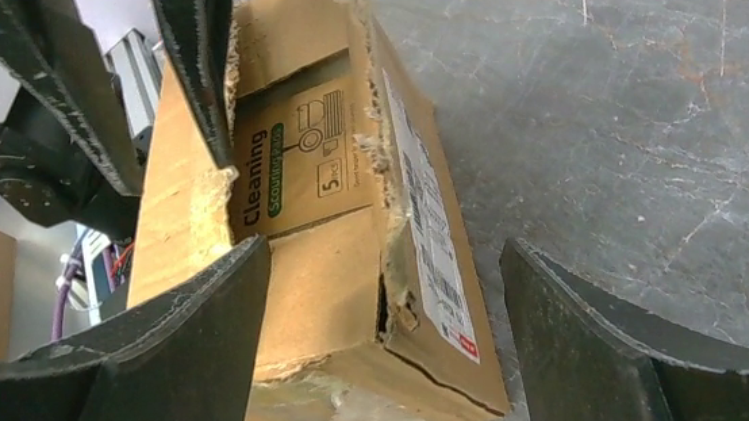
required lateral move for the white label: Right
